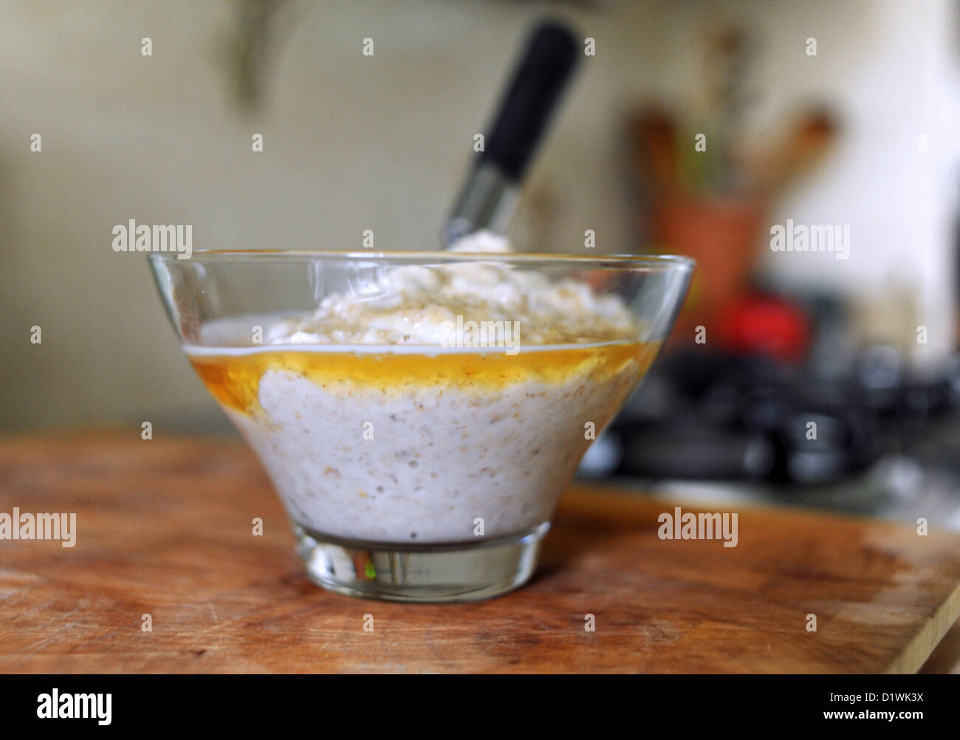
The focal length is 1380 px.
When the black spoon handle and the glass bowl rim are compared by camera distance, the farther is the black spoon handle.
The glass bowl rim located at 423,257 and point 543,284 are 3 centimeters apart.
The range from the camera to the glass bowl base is 33 centimeters.
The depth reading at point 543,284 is 33 centimeters.
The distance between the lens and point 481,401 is 32 centimeters.
